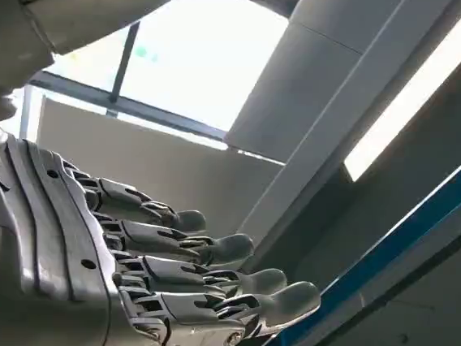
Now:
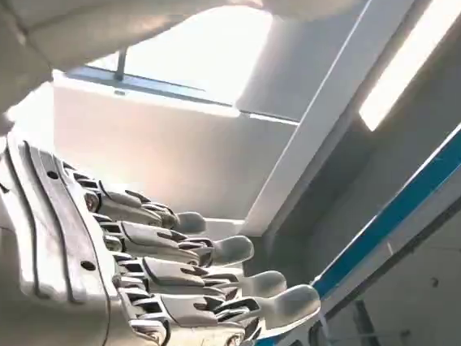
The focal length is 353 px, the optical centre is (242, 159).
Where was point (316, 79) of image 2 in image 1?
[306, 124]
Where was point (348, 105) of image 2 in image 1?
[333, 154]
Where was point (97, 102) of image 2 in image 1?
[88, 120]
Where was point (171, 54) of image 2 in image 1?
[168, 82]
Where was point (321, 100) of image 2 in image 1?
[309, 144]
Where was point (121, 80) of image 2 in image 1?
[114, 101]
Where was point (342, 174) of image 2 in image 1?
[322, 219]
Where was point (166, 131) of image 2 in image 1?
[153, 156]
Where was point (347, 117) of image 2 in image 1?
[332, 164]
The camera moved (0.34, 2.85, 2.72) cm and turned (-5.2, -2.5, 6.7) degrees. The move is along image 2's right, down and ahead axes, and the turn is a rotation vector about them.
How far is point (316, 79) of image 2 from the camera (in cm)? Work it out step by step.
Same point in image 1: (306, 124)
Lens distortion: small
Without the rotation = (306, 124) rotated by (5.2, 2.5, -6.7) degrees = (317, 83)
Parallax in y = 83 - 79 = 4 px, too small to triangulate
Depth ≈ 342.4 cm
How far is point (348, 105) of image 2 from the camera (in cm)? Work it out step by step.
Same point in image 1: (333, 154)
Lens distortion: small
Without the rotation = (333, 154) rotated by (5.2, 2.5, -6.7) degrees = (347, 110)
Parallax in y = 110 - 105 = 5 px, too small to triangulate
Depth ≈ 363.9 cm
